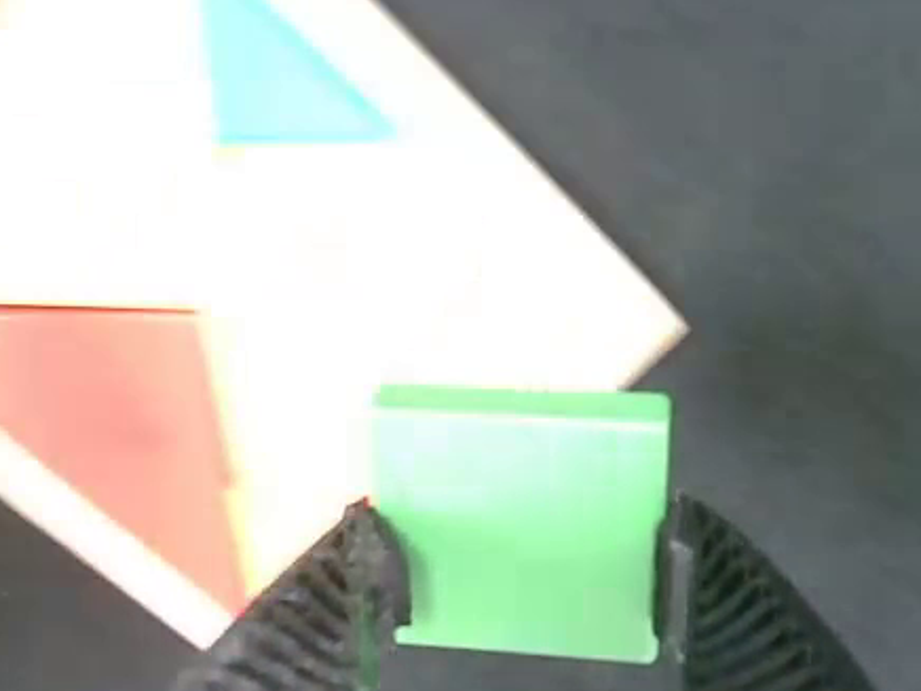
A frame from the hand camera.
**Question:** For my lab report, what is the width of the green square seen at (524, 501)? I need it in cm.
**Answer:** Maybe 3.6 cm.

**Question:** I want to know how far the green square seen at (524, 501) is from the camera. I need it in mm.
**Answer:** 125 mm from the camera.

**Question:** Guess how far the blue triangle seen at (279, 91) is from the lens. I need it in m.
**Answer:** About 0.175 m from the camera.

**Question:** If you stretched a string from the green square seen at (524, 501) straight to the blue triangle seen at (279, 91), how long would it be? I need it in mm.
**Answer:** Estimated: 98 mm.

